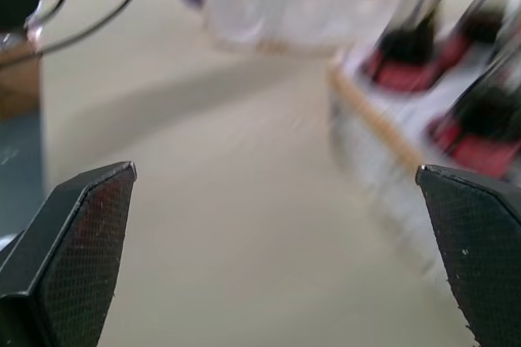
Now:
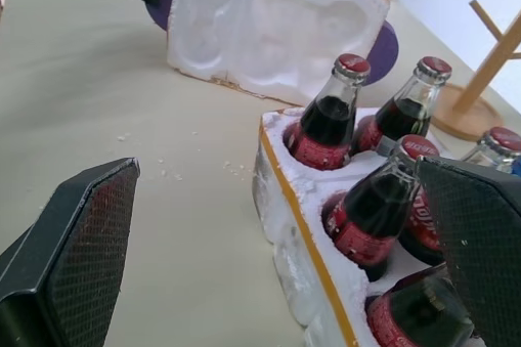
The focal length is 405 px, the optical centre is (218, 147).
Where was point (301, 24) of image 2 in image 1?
out of view
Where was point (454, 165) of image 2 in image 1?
on the gripper
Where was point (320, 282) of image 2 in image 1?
hidden
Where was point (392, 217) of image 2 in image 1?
[510, 122]
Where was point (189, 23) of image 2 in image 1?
out of view
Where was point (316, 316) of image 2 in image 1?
hidden
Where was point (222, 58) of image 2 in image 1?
[265, 22]
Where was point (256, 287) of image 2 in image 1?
[362, 237]
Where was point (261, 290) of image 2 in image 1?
[368, 239]
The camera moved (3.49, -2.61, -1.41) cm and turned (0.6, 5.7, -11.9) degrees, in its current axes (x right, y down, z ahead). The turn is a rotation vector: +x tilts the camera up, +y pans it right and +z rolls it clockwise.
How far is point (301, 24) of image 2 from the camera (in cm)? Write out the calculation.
Match in image 1: out of view, so can't triangulate
Estimated depth ≈ 48.9 cm
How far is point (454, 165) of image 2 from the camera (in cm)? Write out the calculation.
Match in image 1: it moves with the camera, so can't triangulate
Estimated depth ≈ 9.0 cm
